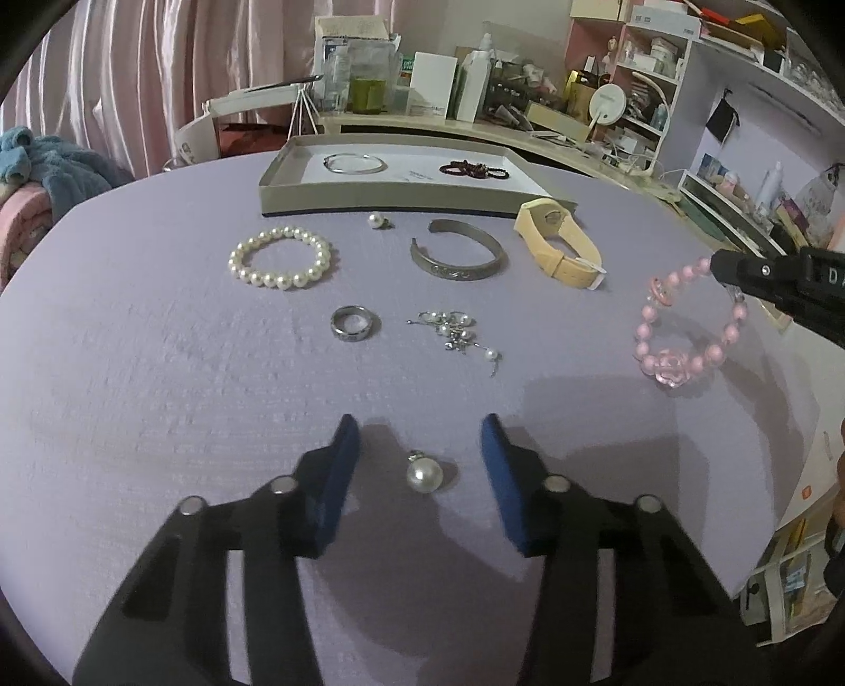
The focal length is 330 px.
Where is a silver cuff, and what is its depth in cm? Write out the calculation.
Location: (347, 311)
Opposite edges: (330, 323), (374, 323)
Apparent size = 374 − 330 = 44 px
Actual size ≈ 2.3 cm
Distance from the camera = focal length × actual size ÷ apparent size = 330 × 2.3 ÷ 44 = 17.2 cm
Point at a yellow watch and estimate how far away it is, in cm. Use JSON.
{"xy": [541, 218], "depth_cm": 23.9}
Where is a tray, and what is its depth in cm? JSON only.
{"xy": [359, 191], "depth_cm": 23.4}
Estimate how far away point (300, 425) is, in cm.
12.5
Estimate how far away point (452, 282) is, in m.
0.200
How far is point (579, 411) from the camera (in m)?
0.148
